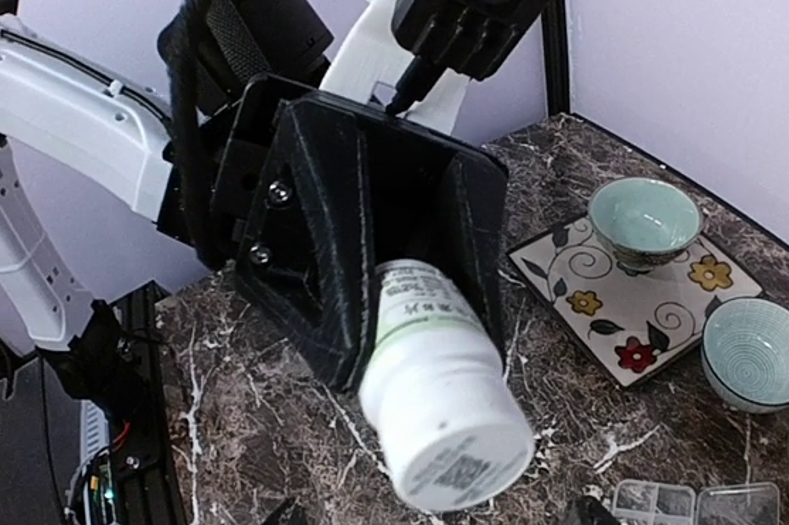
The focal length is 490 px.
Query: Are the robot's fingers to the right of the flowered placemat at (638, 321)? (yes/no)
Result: no
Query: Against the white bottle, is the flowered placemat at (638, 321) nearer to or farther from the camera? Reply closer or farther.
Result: farther
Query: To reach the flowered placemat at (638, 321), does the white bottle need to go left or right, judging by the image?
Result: right
